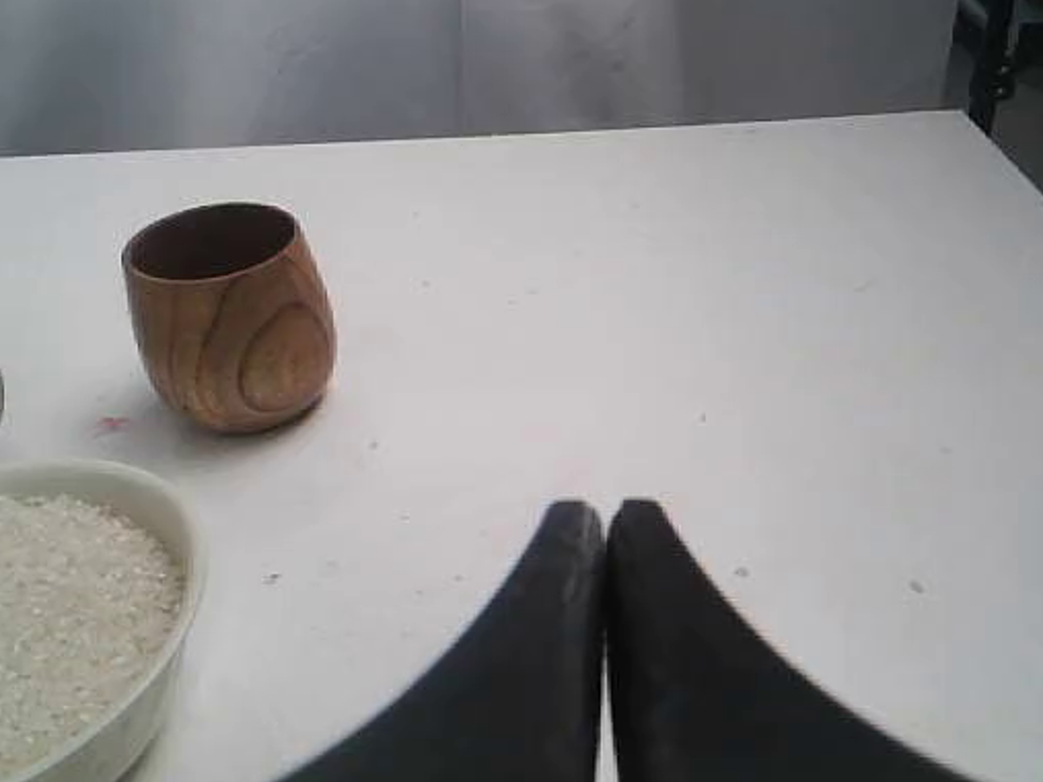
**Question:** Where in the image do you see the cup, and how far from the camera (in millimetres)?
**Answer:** column 231, row 317, 378 millimetres

